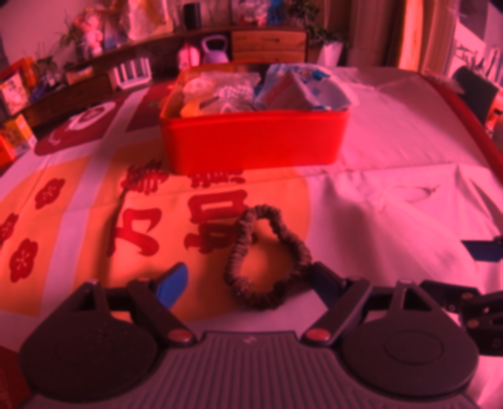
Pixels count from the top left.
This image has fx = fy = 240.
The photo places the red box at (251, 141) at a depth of 0.202m.
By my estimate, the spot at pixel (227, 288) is 0.150m from the camera.
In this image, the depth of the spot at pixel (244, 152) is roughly 0.210m.
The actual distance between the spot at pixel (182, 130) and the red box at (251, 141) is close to 0.062m.
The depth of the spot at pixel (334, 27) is 1.251m.
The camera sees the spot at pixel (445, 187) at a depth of 0.208m.
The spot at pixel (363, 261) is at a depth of 0.158m.
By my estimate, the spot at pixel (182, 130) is 0.184m from the camera.
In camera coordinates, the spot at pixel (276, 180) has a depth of 0.209m.
